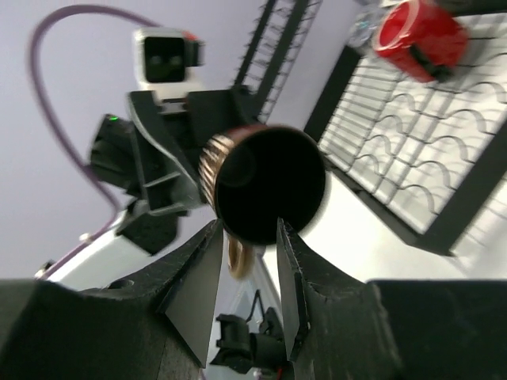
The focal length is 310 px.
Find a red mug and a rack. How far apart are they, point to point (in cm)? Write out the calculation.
Red mug: pixel (420, 37), depth ~ 38.3 cm
Rack: pixel (417, 150), depth ~ 43.6 cm
Offset in the image plane ~ 13.6 cm
Depth offset = 43.6 - 38.3 = 5.3 cm
Total distance = sqrt(offset in the image plane**2 + depth offset**2) = sqrt(13.6**2 + 5.3**2) = 14.6 cm
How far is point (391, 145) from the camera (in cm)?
48.3
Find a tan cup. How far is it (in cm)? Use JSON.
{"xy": [263, 172], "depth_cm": 21.1}
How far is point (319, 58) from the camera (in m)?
0.711
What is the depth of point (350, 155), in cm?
57.5
